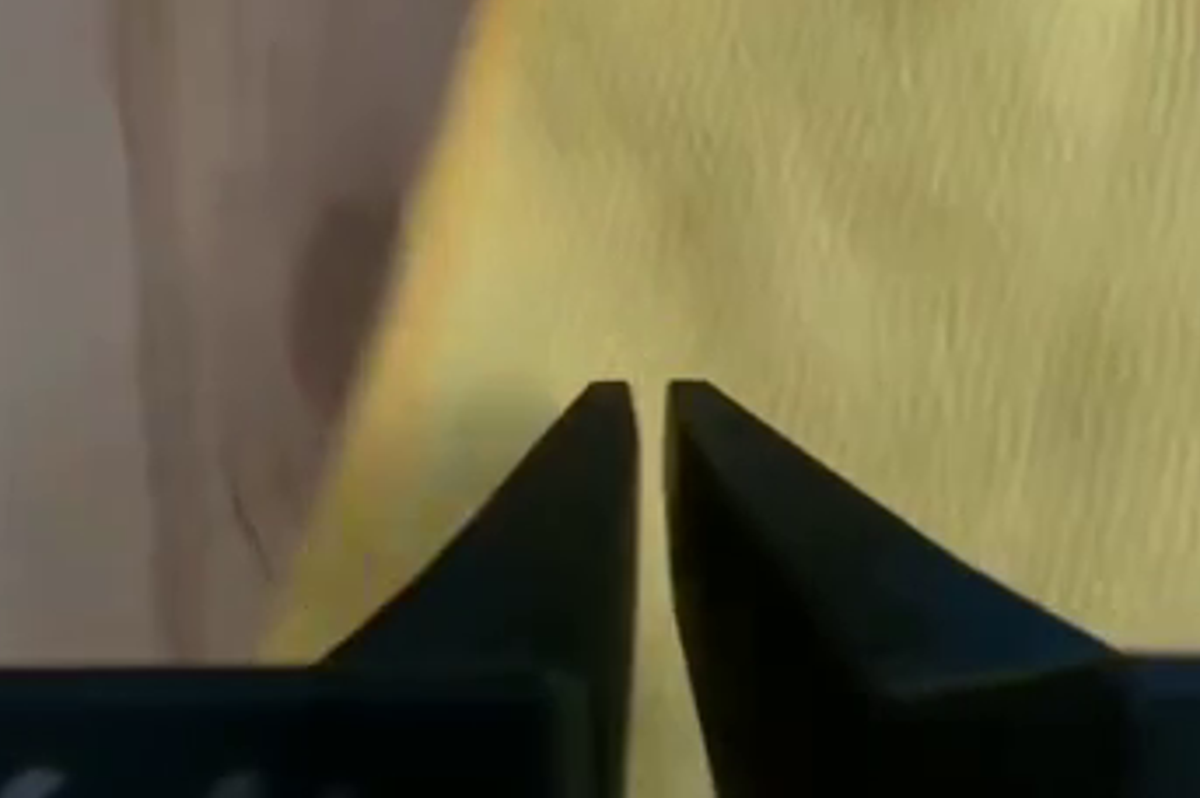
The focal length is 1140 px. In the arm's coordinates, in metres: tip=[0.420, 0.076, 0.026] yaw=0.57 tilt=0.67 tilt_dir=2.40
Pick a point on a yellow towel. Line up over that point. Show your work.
Yellow towel: pixel (1040, 124)
Spot straight below the gripper: (686, 458)
Error right in the image ≈ 0.045 m
Error up in the image ≈ 0.040 m
Image right, in the arm's axes = (cos(yaw), sin(yaw)) = (cos(0.57), sin(0.57)) = (0.842, 0.540)
Image up, in the arm's axes = (-sin(yaw), cos(yaw)) = (-0.540, 0.842)
Move = error right × image right + error up × image up = 0.045 × (0.842, 0.540) + 0.040 × (-0.540, 0.842) = (0.016, 0.058) m
New position = tip + move = (0.420, 0.076) + (0.016, 0.058) = (0.436, 0.134) m
Length of the move = √(0.016² + 0.058²) = 0.060 m
Lined up before the move (within 0.02 m)? 0.060 ≥ 0.02, so no
